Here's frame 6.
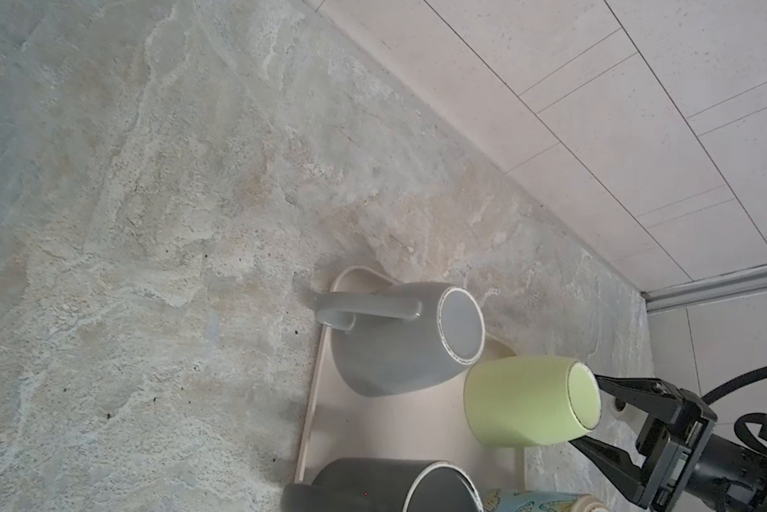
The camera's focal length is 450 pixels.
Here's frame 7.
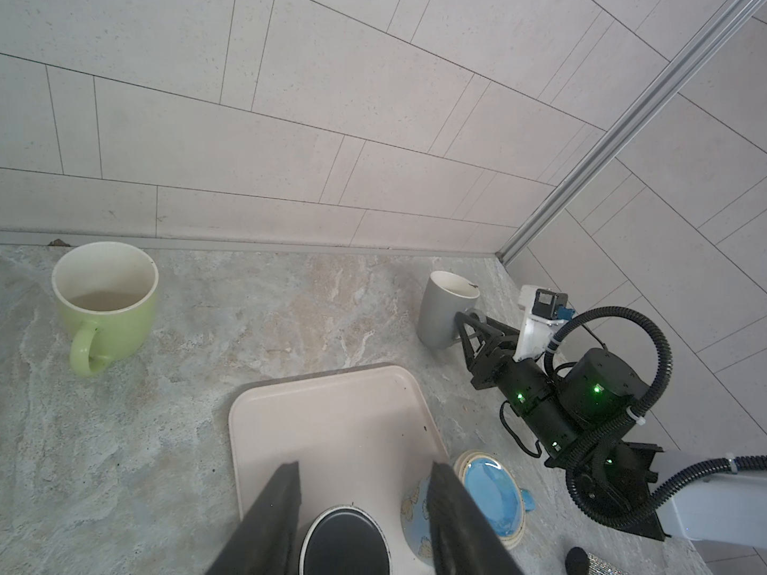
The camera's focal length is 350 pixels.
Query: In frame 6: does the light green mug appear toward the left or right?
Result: right
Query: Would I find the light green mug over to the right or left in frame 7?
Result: left
